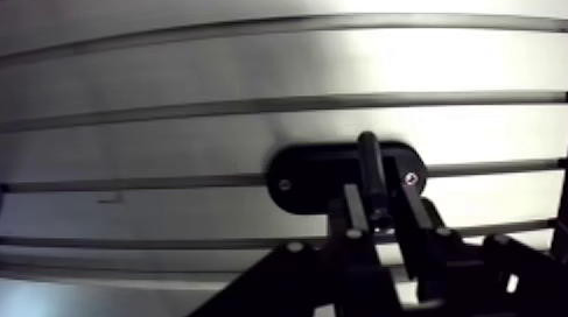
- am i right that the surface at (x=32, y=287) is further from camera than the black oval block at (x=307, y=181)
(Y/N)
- Y
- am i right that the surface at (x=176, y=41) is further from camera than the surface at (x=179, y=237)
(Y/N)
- N
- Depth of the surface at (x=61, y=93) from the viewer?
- about 28.4 centimetres
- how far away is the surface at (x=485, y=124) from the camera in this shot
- about 27.6 centimetres
